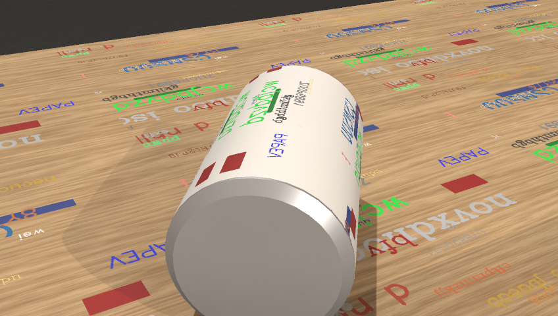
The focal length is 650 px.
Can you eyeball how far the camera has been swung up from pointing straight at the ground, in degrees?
63 deg
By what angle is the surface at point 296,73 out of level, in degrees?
1 deg
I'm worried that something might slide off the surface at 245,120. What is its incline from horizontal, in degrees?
26 deg
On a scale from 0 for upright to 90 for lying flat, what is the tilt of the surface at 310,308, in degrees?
0 deg
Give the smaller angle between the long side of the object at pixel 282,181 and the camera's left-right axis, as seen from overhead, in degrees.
82 deg
